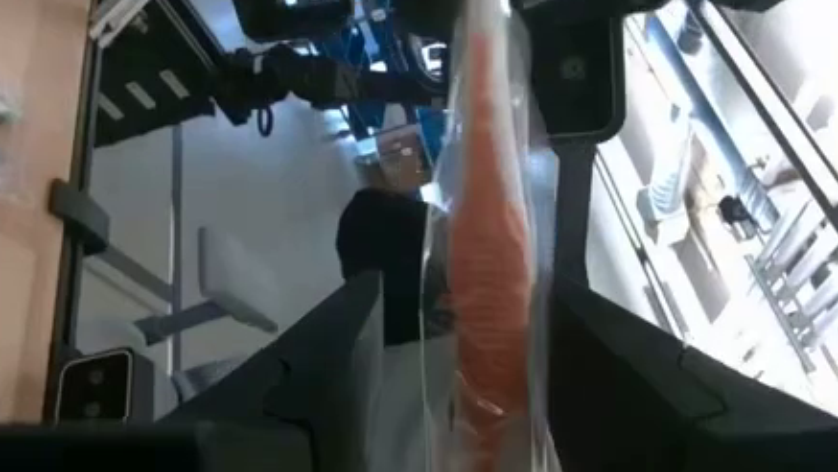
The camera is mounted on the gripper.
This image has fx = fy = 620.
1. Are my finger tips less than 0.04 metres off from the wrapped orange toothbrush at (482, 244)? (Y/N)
Y.
